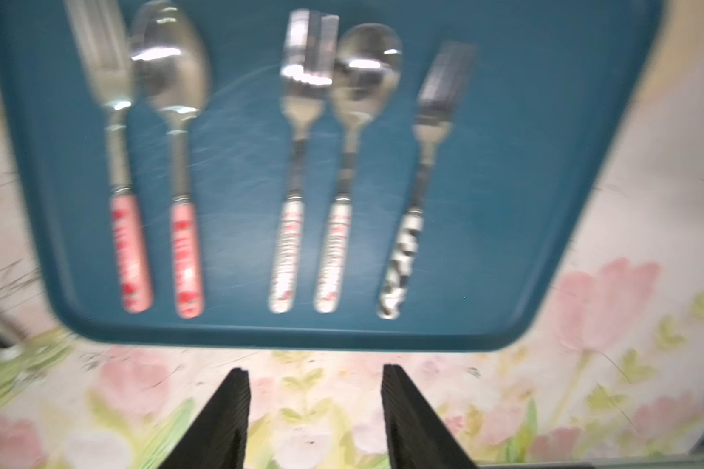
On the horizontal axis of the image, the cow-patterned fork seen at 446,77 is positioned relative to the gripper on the right.
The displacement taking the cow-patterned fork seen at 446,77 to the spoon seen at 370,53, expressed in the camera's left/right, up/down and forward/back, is 49 millimetres left, 7 millimetres up and 12 millimetres back.
